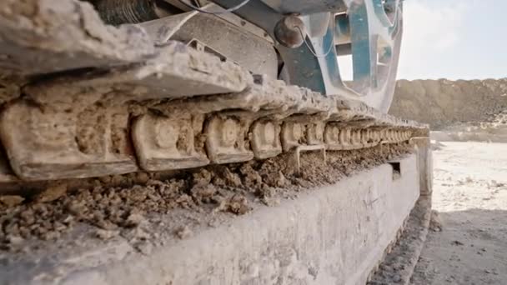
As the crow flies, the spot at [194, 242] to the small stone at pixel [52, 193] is 9.1 in.
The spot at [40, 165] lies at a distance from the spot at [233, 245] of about 13.0 in.
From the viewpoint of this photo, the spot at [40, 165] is 29.5 in away.
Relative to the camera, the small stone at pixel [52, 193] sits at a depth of 33.7 in.
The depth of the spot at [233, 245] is 35.9 in.
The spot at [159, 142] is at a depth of 36.1 in.
